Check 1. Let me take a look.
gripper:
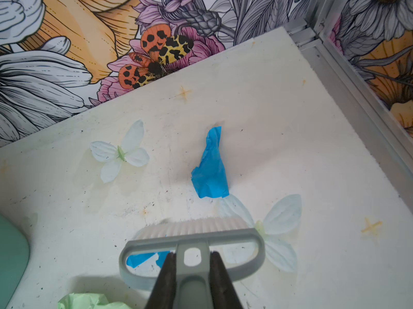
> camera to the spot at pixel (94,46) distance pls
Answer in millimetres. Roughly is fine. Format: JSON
{"estimate_mm": 261}
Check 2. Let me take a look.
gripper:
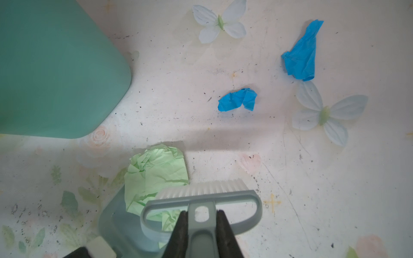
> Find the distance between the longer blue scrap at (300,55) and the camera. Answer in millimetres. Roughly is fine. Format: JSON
{"estimate_mm": 244}
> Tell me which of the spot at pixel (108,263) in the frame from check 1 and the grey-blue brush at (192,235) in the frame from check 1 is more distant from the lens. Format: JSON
{"estimate": "spot at pixel (108,263) in the frame from check 1"}
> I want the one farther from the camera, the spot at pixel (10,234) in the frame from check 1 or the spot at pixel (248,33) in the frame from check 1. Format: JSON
{"estimate": "spot at pixel (248,33) in the frame from check 1"}
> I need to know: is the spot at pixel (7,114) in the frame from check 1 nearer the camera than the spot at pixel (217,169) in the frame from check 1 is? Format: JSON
{"estimate": false}
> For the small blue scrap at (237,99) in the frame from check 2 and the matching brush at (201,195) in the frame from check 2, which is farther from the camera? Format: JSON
{"estimate": "small blue scrap"}
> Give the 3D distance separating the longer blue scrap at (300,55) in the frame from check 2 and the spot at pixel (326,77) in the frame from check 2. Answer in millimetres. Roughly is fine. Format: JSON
{"estimate_mm": 54}
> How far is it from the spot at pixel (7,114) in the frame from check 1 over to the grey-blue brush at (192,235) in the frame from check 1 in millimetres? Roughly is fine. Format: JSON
{"estimate_mm": 424}
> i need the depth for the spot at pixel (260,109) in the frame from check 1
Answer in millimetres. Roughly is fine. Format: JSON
{"estimate_mm": 279}
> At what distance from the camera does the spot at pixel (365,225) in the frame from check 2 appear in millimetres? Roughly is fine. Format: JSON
{"estimate_mm": 208}
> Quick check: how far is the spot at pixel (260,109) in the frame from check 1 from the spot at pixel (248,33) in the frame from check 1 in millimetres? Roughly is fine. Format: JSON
{"estimate_mm": 162}
